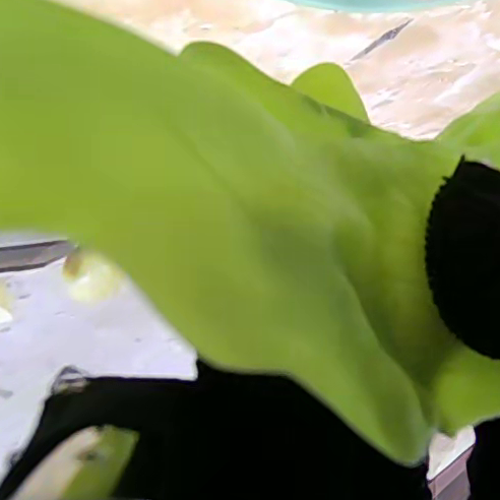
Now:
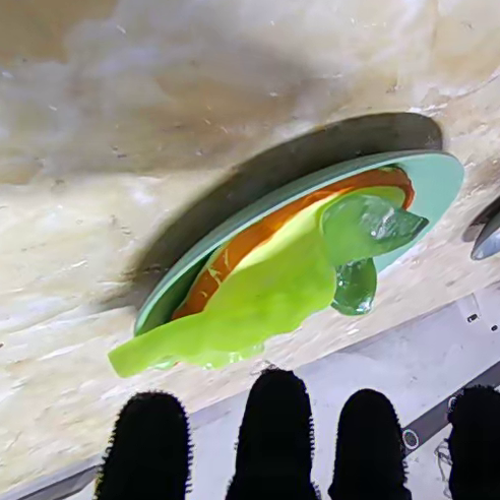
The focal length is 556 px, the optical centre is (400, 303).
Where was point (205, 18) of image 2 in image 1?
out of view
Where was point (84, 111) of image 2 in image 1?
out of view
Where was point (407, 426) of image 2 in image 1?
hidden
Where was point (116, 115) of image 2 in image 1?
out of view
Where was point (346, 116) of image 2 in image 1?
out of view
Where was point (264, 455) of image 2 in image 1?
on the gripper
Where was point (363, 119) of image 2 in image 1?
out of view
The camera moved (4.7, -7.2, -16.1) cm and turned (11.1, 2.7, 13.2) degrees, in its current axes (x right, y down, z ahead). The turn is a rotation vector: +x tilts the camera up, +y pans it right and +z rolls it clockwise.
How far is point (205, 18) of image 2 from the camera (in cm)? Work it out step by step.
In image 1: out of view, so can't triangulate
Depth by eye ≈ 13.7 cm
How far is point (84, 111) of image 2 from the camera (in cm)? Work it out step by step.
In image 1: out of view, so can't triangulate
Depth by eye ≈ 14.3 cm
